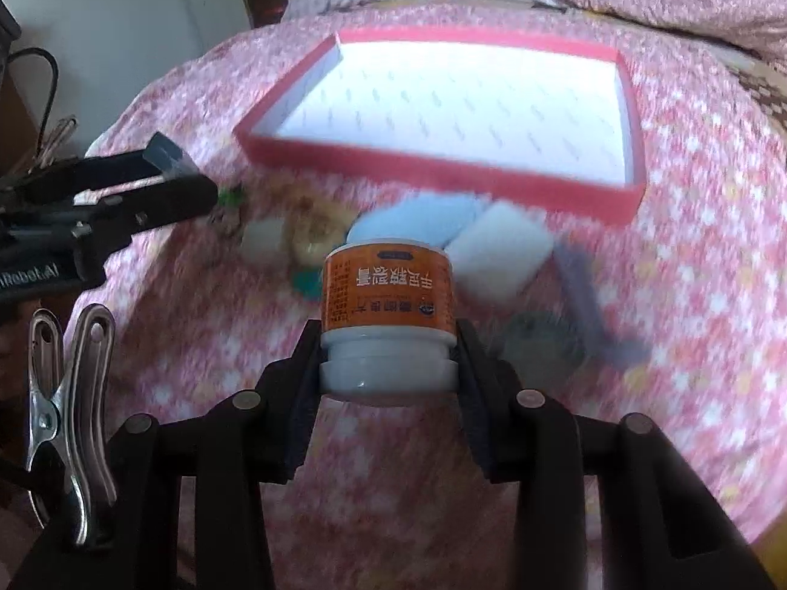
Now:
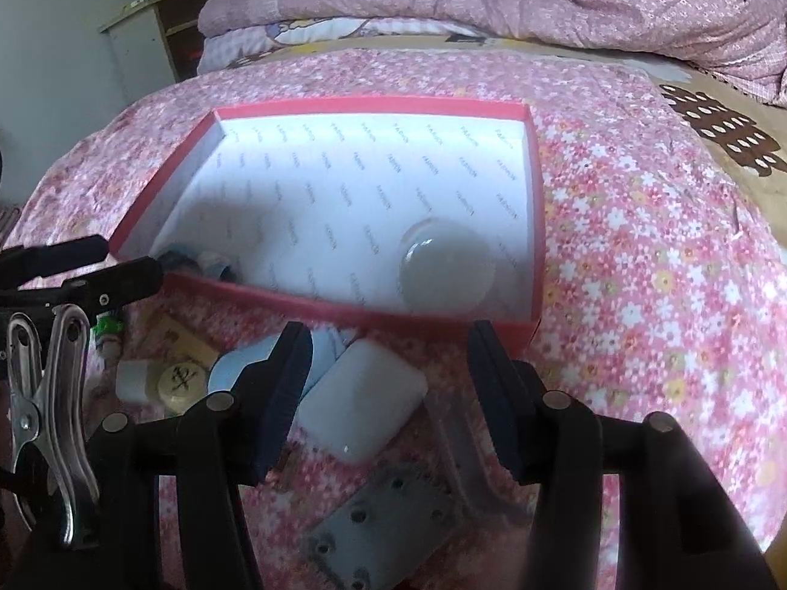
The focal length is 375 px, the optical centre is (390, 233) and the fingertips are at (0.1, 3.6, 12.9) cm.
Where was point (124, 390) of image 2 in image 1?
[253, 245]
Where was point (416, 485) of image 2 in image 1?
[545, 329]
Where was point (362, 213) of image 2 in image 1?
[485, 118]
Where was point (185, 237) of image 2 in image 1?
[314, 129]
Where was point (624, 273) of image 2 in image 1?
[700, 183]
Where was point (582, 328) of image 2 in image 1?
[670, 220]
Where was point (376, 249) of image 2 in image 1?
[500, 143]
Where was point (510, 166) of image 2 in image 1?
[605, 96]
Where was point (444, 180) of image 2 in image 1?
[553, 100]
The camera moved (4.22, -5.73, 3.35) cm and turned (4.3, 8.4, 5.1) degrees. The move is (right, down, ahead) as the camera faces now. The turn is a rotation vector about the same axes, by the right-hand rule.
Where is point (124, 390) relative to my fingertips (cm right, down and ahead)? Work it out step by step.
Same point in image 1: (253, 245)
Lens distortion: too large to triangulate
Depth by eye ≈ 15.6 cm
Right of the camera ≈ -14.9 cm
Down from the camera ≈ 8.8 cm
Offset = (right, down, depth) − fingertips = (-14.9, 8.8, 15.6) − (0.1, 3.6, 12.9) = (-15.0, 5.2, 2.7) cm
Between the fingers? no
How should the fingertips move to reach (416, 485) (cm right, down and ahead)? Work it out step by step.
Same point in image 1: (545, 329)
Lens distortion: too large to triangulate
Depth by eye ≈ 13.2 cm
Right of the camera ≈ 1.1 cm
Down from the camera ≈ 10.7 cm
Offset = (right, down, depth) − fingertips = (1.1, 10.7, 13.2) − (0.1, 3.6, 12.9) = (1.0, 7.1, 0.3) cm
Between the fingers? no
